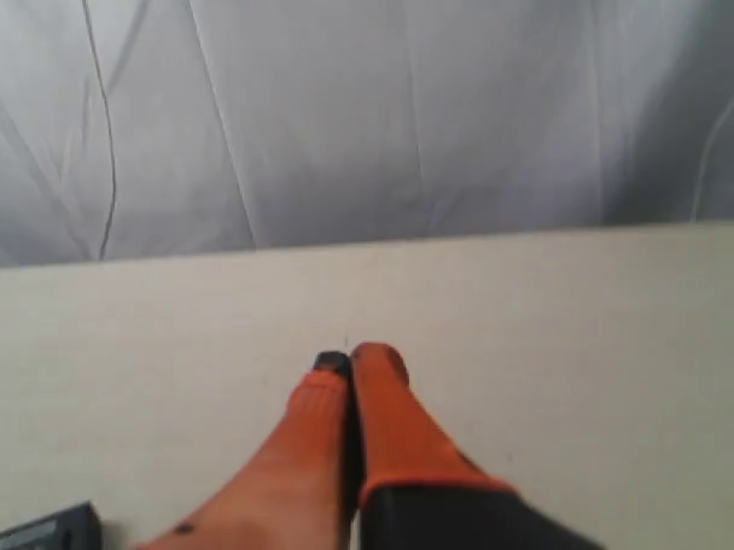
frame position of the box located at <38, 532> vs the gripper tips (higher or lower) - Lower.
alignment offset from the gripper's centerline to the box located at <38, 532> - 196 mm to the left, then 237 mm down.
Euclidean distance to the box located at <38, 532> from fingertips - 363 mm.
